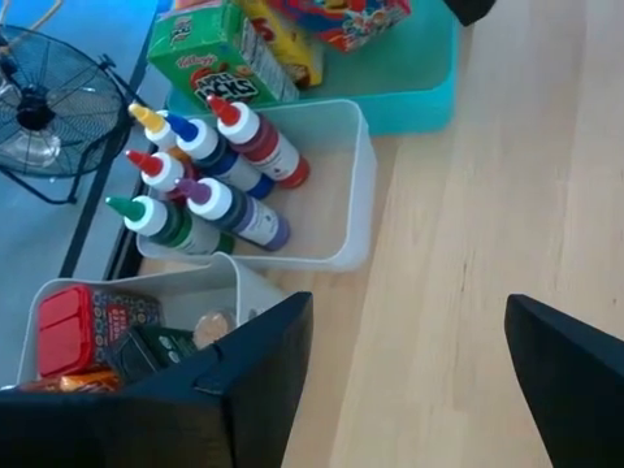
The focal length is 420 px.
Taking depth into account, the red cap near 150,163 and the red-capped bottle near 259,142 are 0.080 metres apart.
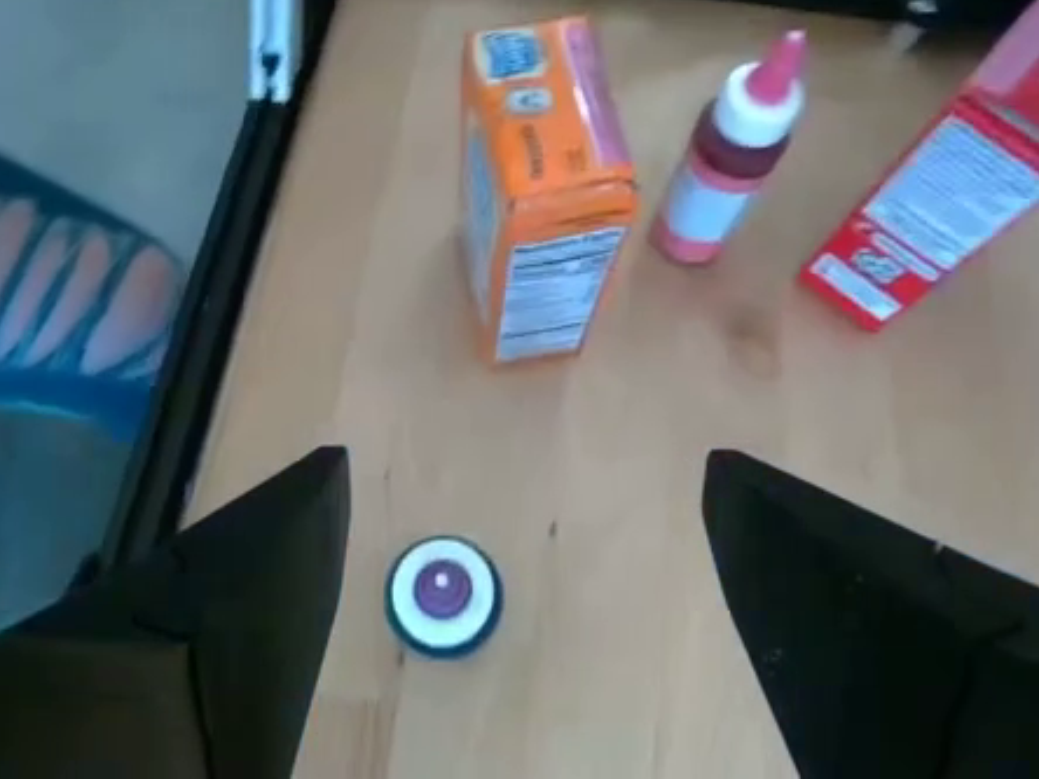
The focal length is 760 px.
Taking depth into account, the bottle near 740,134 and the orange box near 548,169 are 0.096 metres apart.
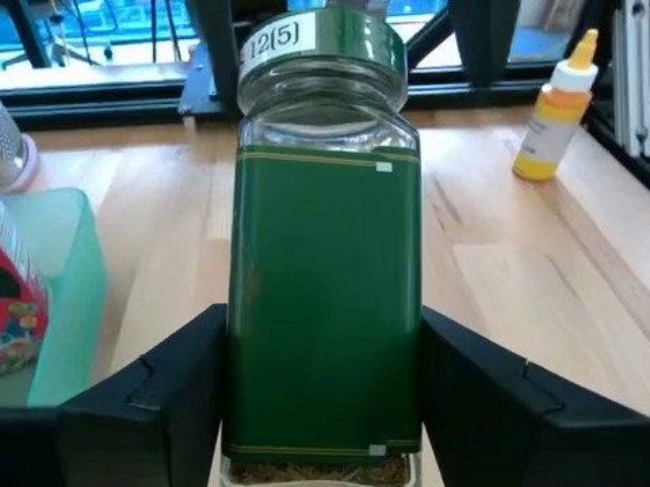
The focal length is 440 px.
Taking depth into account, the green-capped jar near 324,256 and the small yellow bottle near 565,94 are 0.340 metres apart.
